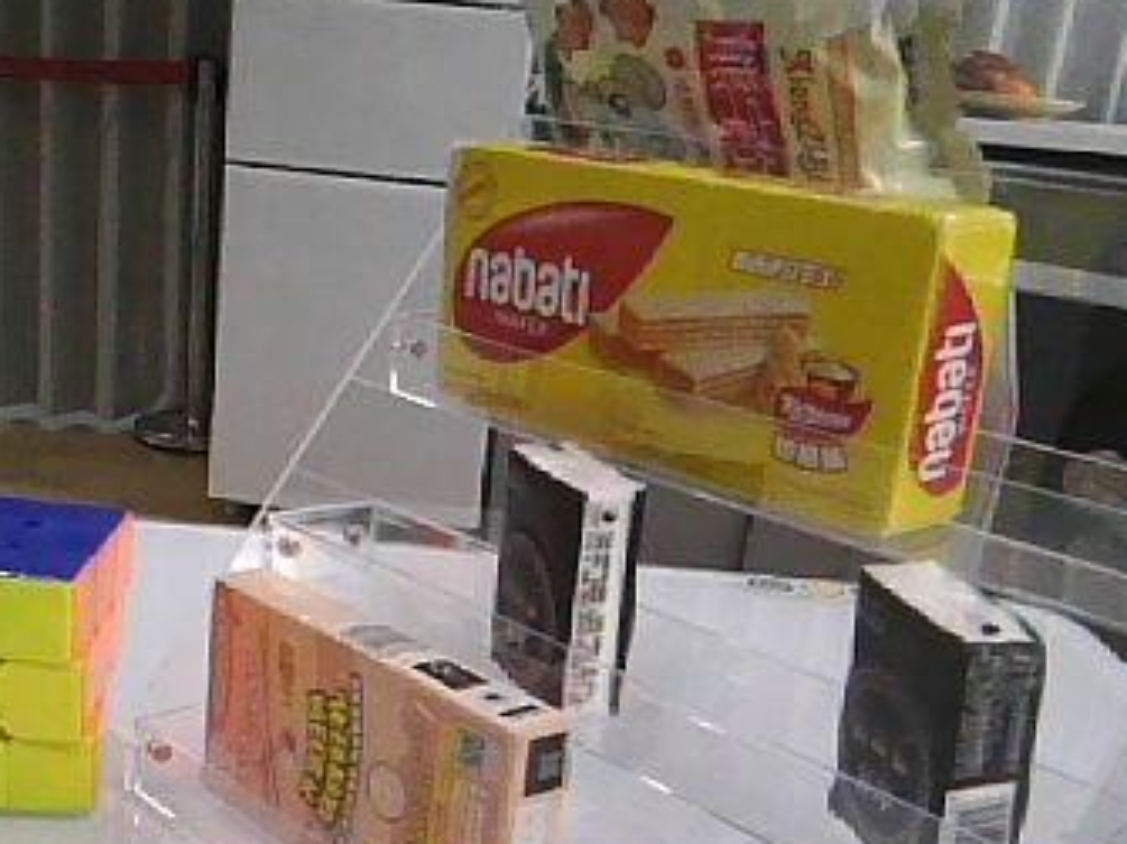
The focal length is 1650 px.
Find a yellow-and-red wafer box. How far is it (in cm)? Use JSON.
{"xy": [718, 324], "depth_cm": 50.3}
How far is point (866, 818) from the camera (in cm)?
42.2
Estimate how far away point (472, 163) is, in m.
0.573
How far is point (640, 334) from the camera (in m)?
0.527
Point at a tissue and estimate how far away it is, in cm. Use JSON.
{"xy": [936, 727], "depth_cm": 40.1}
